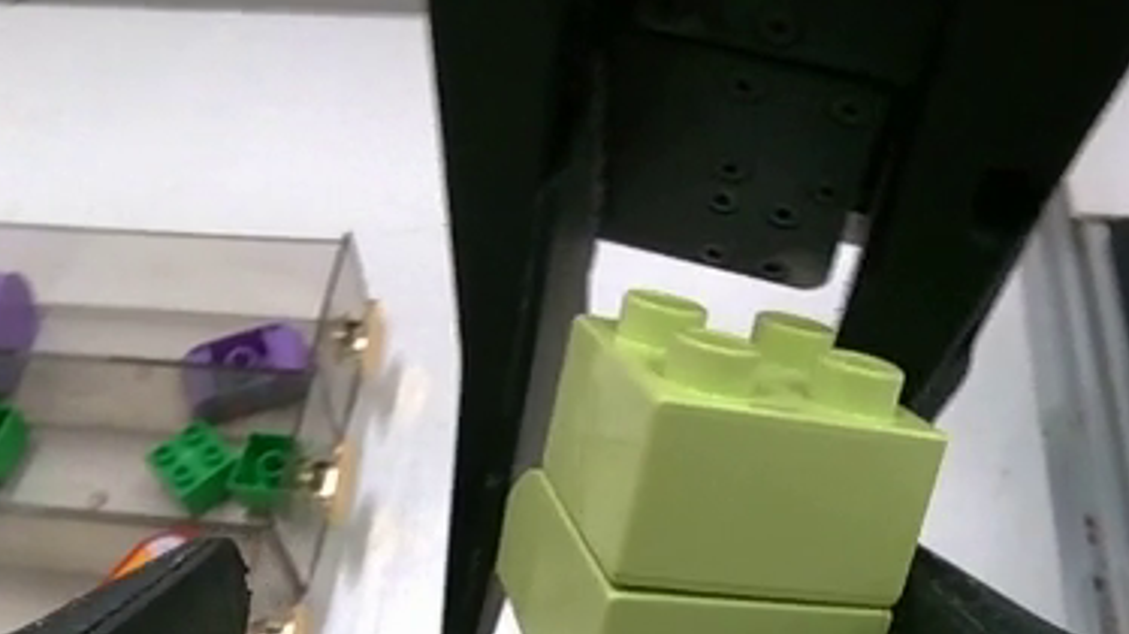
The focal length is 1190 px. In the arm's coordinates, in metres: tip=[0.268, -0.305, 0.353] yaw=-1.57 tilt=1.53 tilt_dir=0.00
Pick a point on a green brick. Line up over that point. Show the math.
Green brick: at (756, 463)
Going straight down, the gripper lands at: (541, 561)
Gap right in the picture: about 0.023 m
Gap up in the picture: about -0.012 m (measured in the arm's xy plane; from this camera angle, the point appears above the landing spot)
Picture right, in the arm's axes = (cos(yaw), sin(yaw)) = (cos(-1.57), sin(-1.57)) = (0.001, -1.000)
Picture up, in the arm's axes = (-sin(yaw), cos(yaw)) = (1.000, 0.001)
Move = gap right * picture right + gap up * picture up = 0.023 * (0.001, -1.000) + (-0.012) * (1.000, 0.001) = (-0.012, -0.023) m
New position = tip + move = (0.268, -0.305) + (-0.012, -0.023) = (0.256, -0.328) m
Distance to move = sqrt((-0.012)^2 + (-0.023)^2) = 0.026 m
Lined up to begin with (within 0.02 m)? 0.026 >= 0.02, so no
